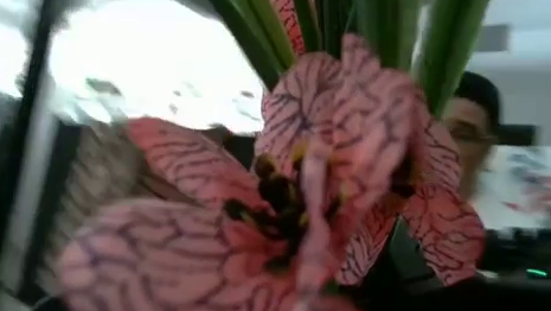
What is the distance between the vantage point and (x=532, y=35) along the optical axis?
2.659 meters

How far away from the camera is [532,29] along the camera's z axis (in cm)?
266.7

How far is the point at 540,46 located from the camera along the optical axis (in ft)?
8.546

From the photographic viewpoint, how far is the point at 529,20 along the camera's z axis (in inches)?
106.09

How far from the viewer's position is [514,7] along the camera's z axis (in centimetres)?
277.5

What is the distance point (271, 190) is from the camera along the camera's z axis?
0.249ft
